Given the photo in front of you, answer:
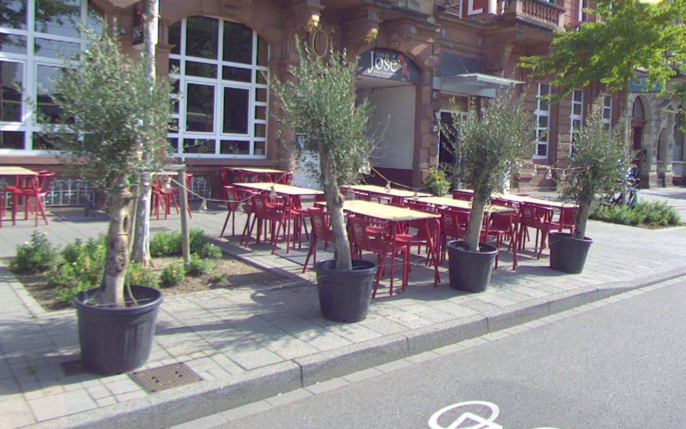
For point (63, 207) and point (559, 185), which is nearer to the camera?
point (559, 185)

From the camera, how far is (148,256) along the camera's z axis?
6.81 meters

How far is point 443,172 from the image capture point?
5.84 meters

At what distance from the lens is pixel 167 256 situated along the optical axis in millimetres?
6915

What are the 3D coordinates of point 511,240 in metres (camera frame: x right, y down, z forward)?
(2.54, 0.37, 8.68)

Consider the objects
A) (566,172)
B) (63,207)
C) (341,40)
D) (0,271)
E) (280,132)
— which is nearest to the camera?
(280,132)

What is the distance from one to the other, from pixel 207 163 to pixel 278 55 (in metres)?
2.82

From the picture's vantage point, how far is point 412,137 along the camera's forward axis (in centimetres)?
1601

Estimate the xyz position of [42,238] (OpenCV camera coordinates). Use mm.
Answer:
(-3787, 283, 7536)

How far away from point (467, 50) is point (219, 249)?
11944 mm

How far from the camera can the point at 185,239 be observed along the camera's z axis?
7.06m

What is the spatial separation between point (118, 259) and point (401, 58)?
425 inches

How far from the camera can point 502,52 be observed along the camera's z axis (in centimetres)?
1655

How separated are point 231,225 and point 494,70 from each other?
36.5 feet

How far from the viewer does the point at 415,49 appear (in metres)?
15.1

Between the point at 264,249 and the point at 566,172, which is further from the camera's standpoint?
the point at 264,249

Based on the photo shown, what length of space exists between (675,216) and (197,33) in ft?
43.2

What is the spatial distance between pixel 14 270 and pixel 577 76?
469 inches

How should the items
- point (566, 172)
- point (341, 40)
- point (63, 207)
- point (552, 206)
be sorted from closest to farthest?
point (566, 172) → point (552, 206) → point (63, 207) → point (341, 40)

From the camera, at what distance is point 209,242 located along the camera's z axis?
25.8 feet

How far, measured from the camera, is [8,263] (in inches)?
247

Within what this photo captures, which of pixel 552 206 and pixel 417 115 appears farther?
pixel 417 115

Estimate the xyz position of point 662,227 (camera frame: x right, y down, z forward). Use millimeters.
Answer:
(6710, 259, 11936)
